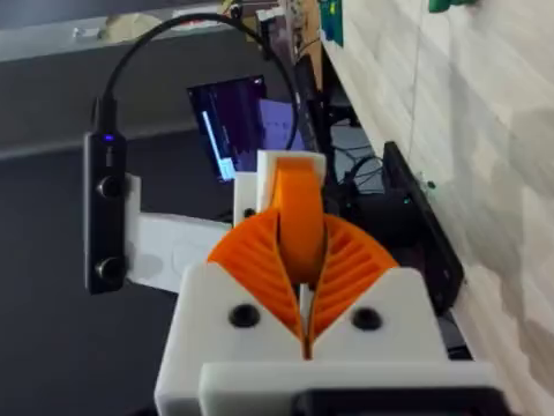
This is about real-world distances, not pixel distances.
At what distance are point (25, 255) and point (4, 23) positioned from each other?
209.7 centimetres

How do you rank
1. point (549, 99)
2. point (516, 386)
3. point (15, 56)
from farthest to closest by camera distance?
point (15, 56) → point (516, 386) → point (549, 99)

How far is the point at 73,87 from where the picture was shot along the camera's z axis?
10.260ft

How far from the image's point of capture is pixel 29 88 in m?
3.114

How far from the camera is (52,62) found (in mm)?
3036

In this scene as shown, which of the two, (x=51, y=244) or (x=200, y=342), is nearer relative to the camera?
(x=200, y=342)

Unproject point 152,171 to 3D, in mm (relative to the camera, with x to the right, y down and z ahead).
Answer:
(-860, -254, 2976)

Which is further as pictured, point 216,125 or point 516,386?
point 216,125

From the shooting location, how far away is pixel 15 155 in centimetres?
329.0

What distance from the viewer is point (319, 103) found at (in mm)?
928

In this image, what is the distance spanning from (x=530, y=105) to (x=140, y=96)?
10.896 feet

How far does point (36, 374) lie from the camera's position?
1952 mm

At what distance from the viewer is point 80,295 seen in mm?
2268

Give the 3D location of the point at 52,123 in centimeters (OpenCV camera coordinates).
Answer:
(-169.1, -64.3, 325.7)

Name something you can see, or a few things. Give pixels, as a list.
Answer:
- holder (247, 191)

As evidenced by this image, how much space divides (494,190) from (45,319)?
235.3 cm

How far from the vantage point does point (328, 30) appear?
714mm

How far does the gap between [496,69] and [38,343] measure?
2324 mm
